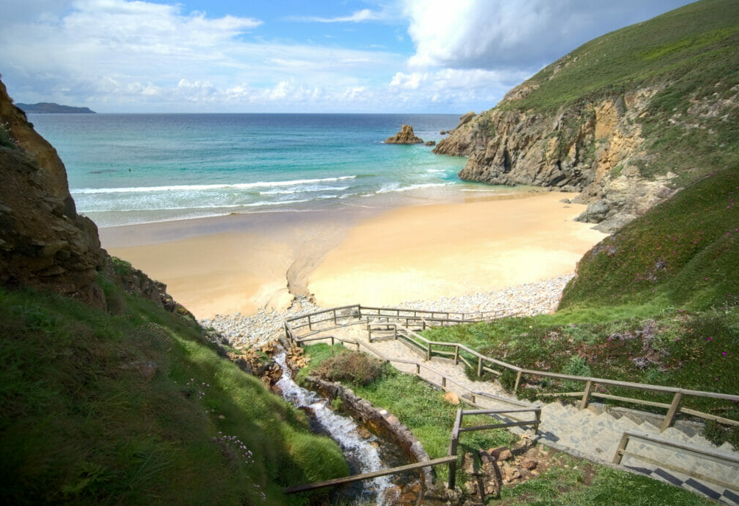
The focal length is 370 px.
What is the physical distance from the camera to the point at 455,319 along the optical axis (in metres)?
15.8

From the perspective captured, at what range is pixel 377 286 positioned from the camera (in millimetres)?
20850

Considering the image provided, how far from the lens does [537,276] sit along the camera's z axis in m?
21.0

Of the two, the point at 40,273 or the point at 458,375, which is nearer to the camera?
the point at 40,273

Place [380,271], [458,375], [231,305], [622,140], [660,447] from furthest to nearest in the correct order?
[622,140]
[380,271]
[231,305]
[458,375]
[660,447]

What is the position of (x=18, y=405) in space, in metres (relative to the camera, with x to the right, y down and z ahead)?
(-3.33, 1.44, 3.54)

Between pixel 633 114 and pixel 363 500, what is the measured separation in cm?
4319

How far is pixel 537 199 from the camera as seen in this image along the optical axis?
133ft

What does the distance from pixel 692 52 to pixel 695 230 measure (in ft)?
138

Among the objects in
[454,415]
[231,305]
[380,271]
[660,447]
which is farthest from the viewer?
[380,271]

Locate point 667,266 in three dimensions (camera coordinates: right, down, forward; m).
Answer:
(9.85, 0.44, 12.35)

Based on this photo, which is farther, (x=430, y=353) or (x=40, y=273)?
(x=430, y=353)

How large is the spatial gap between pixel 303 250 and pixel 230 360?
16598 millimetres

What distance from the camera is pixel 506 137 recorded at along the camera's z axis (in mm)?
54857

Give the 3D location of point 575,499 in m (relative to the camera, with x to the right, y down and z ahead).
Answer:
(2.95, 3.53, 5.36)

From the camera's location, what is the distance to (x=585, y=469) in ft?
20.0

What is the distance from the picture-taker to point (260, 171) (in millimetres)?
56304

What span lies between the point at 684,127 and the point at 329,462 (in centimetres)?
3729

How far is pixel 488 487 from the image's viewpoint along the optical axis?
6.35 meters

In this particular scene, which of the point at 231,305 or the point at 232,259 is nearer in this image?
the point at 231,305

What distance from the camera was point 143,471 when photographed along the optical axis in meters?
3.76

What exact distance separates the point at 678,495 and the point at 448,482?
3.24 m

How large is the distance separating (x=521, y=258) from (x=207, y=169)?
4795cm
